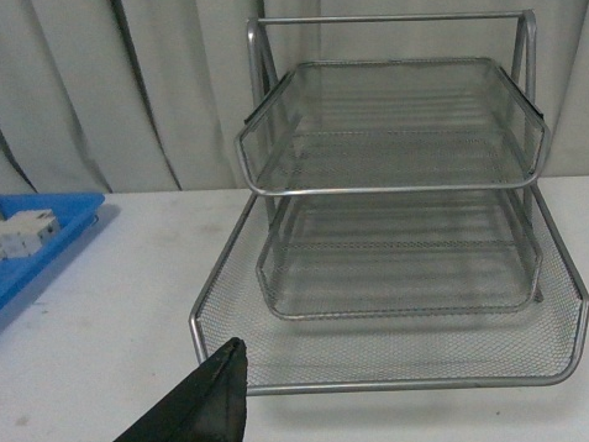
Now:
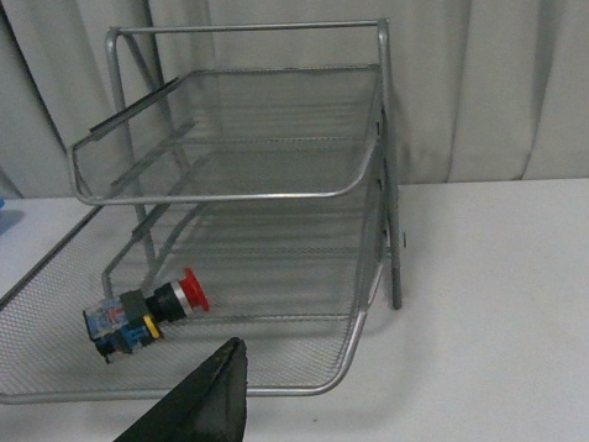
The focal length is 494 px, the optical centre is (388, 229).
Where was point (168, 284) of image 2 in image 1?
moved
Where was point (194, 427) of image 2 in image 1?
on the gripper
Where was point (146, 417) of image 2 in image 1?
on the gripper
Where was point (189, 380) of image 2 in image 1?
on the gripper
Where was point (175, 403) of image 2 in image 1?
on the gripper
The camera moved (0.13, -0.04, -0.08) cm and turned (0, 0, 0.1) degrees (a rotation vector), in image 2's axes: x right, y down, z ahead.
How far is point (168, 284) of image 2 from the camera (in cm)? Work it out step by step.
In image 1: it moved, so can't triangulate
Estimated depth ≈ 36.2 cm
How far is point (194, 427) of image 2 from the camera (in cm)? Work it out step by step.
In image 1: it moves with the camera, so can't triangulate
Estimated depth ≈ 7.7 cm
